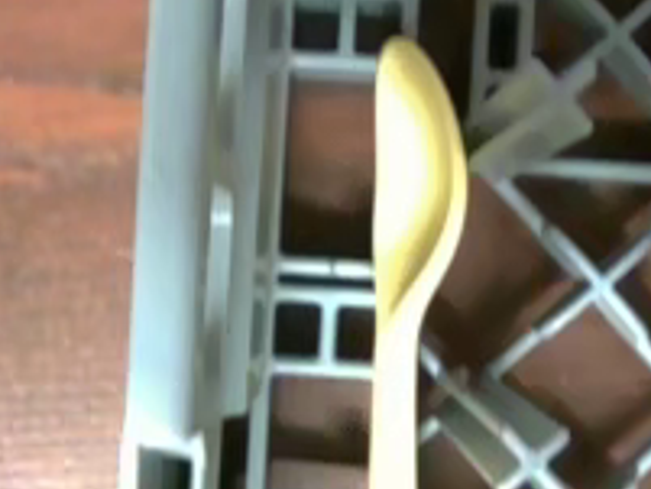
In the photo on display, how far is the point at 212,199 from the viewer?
159mm

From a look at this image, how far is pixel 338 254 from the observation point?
246 mm

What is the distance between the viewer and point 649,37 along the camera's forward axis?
0.236 metres

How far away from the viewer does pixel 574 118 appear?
156 mm

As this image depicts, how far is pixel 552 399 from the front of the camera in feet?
0.807

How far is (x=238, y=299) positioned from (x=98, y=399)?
7.5 centimetres

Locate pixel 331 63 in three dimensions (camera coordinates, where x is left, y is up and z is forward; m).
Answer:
(-0.001, 0.039, 0.231)

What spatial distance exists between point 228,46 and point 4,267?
10.9cm

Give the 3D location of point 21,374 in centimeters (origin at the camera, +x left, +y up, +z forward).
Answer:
(7.2, -3.1, 24.7)

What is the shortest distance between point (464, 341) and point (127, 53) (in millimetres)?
104

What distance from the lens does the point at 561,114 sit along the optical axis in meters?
0.156

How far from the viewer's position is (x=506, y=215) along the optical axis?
0.246 metres

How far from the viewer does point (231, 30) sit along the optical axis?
0.550ft

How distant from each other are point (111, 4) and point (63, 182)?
1.71 inches

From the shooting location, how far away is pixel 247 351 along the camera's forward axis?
207 millimetres

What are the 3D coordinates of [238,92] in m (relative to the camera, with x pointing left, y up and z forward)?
(0.014, 0.025, 0.174)

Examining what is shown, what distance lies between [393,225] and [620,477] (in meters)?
0.075

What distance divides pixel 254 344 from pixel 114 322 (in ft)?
0.140
